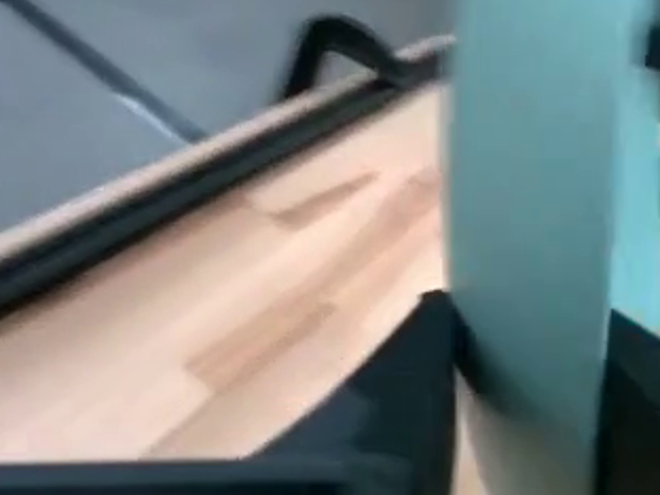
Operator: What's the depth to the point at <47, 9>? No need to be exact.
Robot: 2.1 metres
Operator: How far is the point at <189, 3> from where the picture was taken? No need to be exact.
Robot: 2.4 metres
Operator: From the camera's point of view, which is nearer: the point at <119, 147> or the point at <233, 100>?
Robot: The point at <119, 147>
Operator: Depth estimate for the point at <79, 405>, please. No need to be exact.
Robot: 0.3 metres
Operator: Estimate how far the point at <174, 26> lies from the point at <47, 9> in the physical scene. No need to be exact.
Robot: 0.4 metres
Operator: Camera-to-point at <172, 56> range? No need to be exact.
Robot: 2.2 metres
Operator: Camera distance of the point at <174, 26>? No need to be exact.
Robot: 2.3 metres
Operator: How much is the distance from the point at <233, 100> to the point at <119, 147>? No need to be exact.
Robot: 0.4 metres
